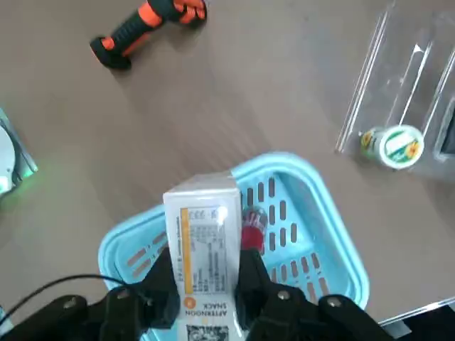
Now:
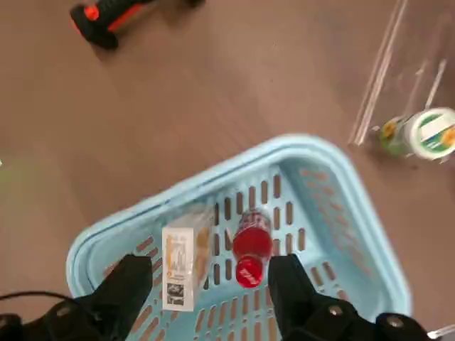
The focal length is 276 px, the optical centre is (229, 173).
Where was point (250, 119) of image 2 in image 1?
[247, 129]
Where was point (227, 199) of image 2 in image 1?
hidden
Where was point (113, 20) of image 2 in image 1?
[126, 47]
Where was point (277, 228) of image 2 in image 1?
[272, 223]
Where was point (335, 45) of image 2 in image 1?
[321, 62]
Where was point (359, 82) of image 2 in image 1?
[343, 95]
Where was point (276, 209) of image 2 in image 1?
[272, 206]
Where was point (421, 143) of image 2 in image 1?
[388, 156]
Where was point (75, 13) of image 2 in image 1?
[94, 45]
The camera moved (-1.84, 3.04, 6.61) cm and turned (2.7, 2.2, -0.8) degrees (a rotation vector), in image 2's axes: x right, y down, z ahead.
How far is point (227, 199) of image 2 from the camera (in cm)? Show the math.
In image 1: hidden, so can't triangulate
Estimated depth ~ 45.2 cm
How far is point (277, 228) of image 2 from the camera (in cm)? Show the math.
In image 1: (272, 223)
Lens distortion: small
Corrected for the turn = (272, 223) rotated by (-2.7, -2.2, 0.8) degrees = (261, 237)
Disparity in x = 261 - 277 = -16 px
Pixels from centre = 261 - 229 = 32 px
Depth = (focal length * move right - pixels from centre * move ahead) / disparity = (276 * (-1.84) - 32 * 6.61) / (-16) = (-507.84 - 211.52) / (-16) = -719.36 / (-16) = 45.0 cm
